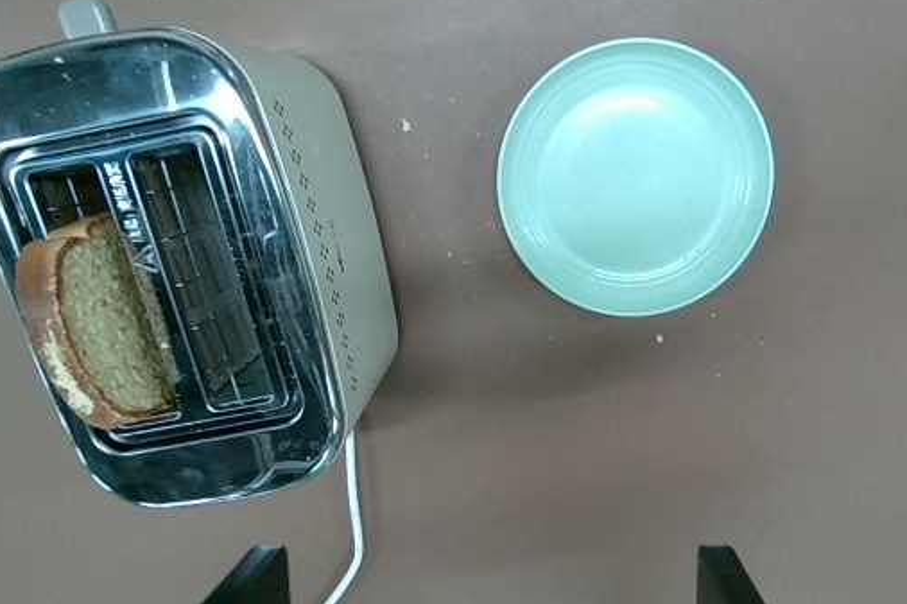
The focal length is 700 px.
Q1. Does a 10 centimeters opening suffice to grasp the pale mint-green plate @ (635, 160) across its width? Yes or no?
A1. No

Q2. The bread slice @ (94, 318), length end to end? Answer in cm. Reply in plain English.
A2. The physical length of the bread slice @ (94, 318) comes to roughly 10.2 centimeters.

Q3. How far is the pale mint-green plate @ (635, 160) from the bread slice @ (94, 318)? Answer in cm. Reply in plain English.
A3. A straight line from the pale mint-green plate @ (635, 160) to the bread slice @ (94, 318) would be 35.7 centimeters long.

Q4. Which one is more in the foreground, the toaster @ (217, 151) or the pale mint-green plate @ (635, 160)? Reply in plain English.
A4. Of the toaster @ (217, 151) and the pale mint-green plate @ (635, 160), the camera is closer to the toaster.

